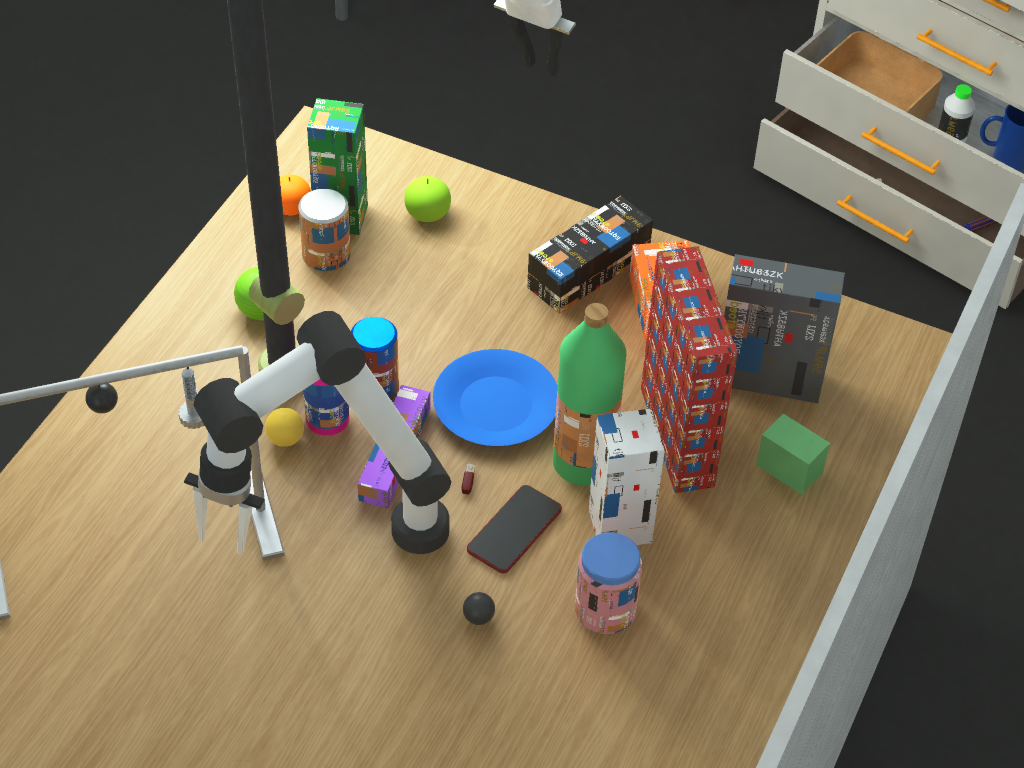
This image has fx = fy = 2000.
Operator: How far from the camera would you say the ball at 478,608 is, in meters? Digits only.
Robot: 2.60
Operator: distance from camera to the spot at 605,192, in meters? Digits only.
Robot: 4.09
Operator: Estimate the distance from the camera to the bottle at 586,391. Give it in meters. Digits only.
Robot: 2.63
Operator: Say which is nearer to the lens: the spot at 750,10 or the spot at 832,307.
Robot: spot at 832,307
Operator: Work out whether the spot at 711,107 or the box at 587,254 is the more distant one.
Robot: spot at 711,107
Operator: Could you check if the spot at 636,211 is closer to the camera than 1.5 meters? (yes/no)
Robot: No.
